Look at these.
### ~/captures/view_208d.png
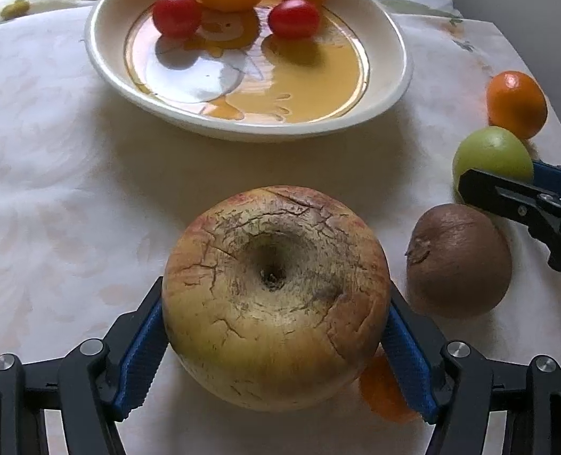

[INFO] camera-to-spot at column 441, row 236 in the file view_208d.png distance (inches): 5.1
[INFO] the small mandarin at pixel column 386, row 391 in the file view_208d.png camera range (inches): 4.2
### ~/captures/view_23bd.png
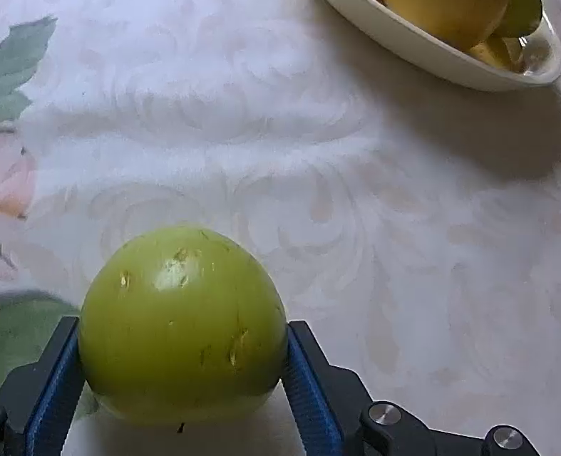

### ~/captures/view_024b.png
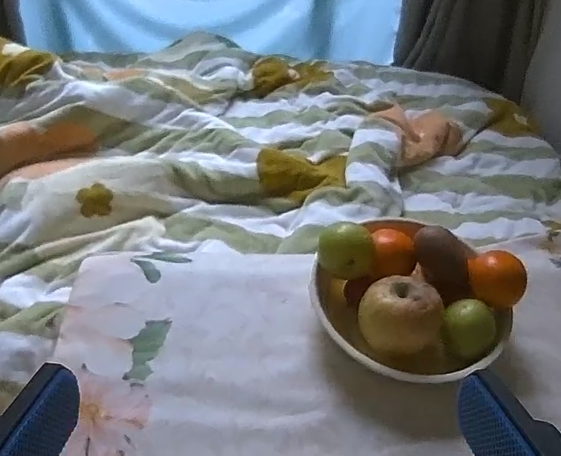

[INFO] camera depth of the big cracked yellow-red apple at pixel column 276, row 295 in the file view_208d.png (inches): 3.2
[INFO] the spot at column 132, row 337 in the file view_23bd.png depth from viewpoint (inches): 3.4
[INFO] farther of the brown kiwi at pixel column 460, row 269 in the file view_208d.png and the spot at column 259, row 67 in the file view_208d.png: spot at column 259, row 67 in the file view_208d.png
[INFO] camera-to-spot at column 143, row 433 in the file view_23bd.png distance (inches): 4.7
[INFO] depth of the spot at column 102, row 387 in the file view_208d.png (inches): 2.5
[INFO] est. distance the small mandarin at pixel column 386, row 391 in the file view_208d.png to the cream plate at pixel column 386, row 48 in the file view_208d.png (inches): 7.8
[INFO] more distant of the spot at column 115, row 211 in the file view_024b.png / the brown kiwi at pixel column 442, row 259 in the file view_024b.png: spot at column 115, row 211 in the file view_024b.png
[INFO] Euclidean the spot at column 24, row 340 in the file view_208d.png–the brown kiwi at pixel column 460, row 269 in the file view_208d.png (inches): 7.5
